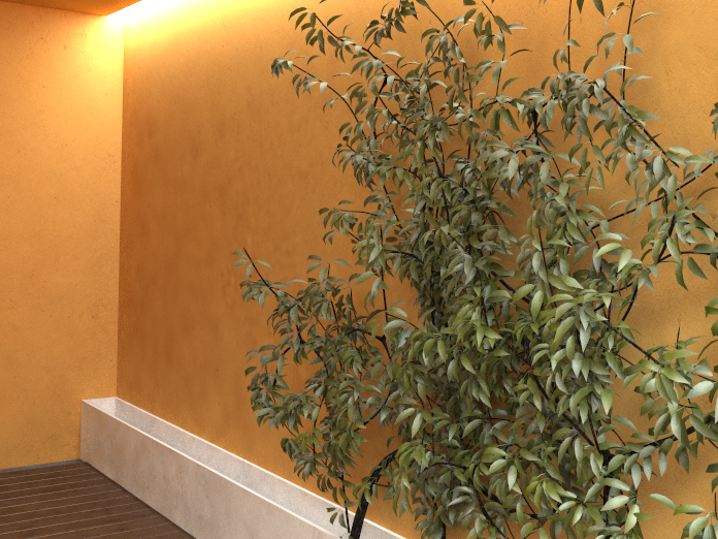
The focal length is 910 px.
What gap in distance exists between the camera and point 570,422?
2641 millimetres

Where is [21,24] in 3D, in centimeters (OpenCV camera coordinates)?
(-217, -158, 569)

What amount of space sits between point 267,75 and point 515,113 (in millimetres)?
1737

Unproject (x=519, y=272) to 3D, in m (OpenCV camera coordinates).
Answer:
(0.46, 0.01, 2.67)

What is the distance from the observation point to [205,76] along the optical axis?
5143 millimetres

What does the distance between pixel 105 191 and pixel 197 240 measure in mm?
1220

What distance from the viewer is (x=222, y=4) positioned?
4.98m

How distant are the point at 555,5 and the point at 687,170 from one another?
0.76m

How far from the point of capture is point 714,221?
105 inches

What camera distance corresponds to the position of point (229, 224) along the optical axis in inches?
194

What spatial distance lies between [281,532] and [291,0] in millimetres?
2494

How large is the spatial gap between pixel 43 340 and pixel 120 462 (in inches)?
39.6

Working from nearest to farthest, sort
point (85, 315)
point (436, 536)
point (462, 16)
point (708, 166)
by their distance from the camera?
1. point (708, 166)
2. point (462, 16)
3. point (436, 536)
4. point (85, 315)

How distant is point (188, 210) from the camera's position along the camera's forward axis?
5.34 meters

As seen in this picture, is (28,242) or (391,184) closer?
(391,184)

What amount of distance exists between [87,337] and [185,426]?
46.2 inches

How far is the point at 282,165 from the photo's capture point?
14.8 ft

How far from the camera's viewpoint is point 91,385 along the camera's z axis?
615 centimetres

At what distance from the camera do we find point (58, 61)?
5.85m

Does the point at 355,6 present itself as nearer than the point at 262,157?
Yes

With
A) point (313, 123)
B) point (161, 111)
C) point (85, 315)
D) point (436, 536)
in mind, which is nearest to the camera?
point (436, 536)

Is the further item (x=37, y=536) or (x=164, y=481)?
(x=164, y=481)

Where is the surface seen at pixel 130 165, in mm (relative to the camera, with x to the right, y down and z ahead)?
(-1535, -696, 6035)
